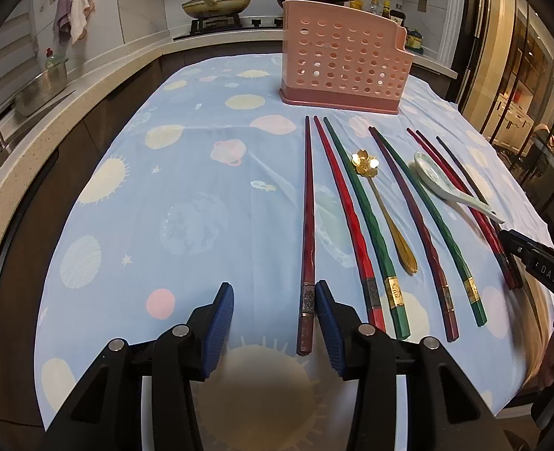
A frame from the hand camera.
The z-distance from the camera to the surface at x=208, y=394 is 9 cm.
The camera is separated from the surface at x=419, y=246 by 15 cm.
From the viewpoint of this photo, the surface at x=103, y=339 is 10 cm away.
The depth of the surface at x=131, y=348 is 7 cm.
